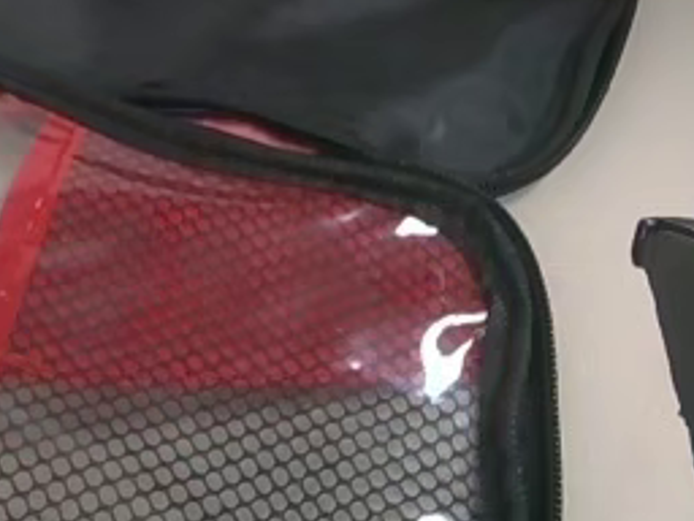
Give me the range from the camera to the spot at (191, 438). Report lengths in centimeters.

20.4 centimeters.

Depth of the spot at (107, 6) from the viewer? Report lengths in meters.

0.295 meters.

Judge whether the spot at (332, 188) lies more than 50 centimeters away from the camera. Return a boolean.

False

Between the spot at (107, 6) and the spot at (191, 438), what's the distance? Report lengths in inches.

5.7 inches.

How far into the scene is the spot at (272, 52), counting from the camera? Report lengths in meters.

0.283 meters.

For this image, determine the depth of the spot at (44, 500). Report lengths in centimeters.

19.1 centimeters.

